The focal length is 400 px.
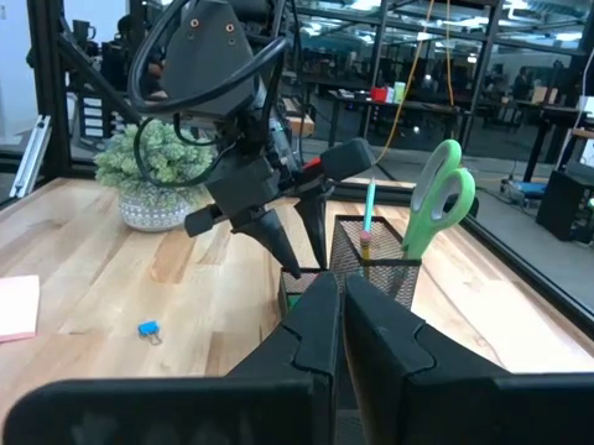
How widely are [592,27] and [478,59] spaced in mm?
1186

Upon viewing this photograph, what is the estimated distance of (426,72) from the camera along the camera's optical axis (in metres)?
3.982

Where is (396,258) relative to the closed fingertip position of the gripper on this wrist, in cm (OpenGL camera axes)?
(6.7, -1.2, -21.5)

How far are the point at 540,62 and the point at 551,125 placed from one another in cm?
89.5

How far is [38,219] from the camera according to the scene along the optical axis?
548 mm

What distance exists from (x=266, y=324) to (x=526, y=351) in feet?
0.850

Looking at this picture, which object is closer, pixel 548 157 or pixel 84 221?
pixel 84 221

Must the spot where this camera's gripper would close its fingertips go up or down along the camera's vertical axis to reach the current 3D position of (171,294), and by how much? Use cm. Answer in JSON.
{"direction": "down", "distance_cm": 5.7}

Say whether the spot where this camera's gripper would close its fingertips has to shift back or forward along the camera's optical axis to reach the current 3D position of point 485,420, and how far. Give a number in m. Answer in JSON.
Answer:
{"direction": "back", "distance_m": 0.069}

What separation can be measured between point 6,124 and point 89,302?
12.139ft

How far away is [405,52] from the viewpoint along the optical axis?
3936 mm

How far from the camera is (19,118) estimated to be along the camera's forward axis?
3407 millimetres

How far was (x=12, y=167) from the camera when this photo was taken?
0.693m

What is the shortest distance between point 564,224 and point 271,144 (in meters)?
3.499

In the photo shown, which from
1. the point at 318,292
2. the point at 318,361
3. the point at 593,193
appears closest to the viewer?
the point at 318,361

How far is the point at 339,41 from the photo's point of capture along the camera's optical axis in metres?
3.942

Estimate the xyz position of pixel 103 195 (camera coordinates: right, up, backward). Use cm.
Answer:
(-30.8, 4.3, -65.0)

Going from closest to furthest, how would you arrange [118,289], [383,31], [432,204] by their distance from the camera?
[432,204] → [118,289] → [383,31]

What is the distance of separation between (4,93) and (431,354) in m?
4.072

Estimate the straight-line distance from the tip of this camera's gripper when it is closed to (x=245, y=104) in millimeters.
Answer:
206

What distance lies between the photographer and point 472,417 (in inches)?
1.67

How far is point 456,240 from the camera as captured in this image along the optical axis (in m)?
0.644

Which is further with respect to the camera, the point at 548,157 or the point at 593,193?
the point at 548,157

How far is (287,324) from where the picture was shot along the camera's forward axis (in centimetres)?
7.3

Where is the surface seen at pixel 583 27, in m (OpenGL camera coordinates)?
(2.882, 1.959, -3.888)

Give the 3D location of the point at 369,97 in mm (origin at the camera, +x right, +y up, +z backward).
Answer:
(640, 1105, -3507)
